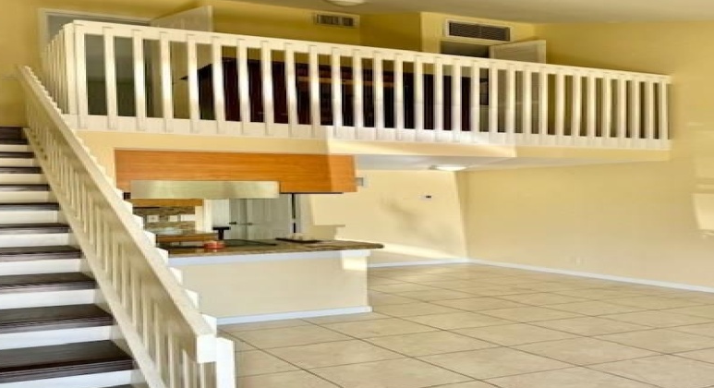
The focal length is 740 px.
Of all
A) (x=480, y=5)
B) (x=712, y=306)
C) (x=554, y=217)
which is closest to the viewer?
(x=712, y=306)

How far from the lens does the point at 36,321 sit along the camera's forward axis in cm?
377

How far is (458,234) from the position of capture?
11.9 m

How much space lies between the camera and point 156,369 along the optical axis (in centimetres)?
332

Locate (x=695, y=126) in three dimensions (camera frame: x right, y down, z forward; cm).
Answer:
(386, -77, 839)

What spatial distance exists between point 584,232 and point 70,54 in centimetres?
675

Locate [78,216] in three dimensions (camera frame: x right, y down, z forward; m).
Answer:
(-1.79, 0.15, 4.83)

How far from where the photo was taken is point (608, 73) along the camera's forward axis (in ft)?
27.6

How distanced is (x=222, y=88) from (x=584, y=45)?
16.9ft

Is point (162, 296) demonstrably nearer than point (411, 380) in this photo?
Yes

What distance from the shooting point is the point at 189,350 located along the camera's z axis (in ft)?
8.50

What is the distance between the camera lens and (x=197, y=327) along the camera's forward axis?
2554 millimetres

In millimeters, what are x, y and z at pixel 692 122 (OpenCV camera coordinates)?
(3840, -820, 8441)

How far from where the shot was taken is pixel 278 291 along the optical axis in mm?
6804

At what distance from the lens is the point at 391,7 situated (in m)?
9.34

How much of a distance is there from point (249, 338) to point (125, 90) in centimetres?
887

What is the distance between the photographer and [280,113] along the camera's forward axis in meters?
7.87

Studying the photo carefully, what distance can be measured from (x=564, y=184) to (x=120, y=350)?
766 centimetres

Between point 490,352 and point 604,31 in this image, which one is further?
point 604,31

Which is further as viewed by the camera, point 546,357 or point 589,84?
point 589,84

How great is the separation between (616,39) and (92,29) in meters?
6.17

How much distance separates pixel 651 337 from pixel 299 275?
3.08 m

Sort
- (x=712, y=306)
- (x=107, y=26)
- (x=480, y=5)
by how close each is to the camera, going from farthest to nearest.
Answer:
(x=480, y=5) → (x=712, y=306) → (x=107, y=26)
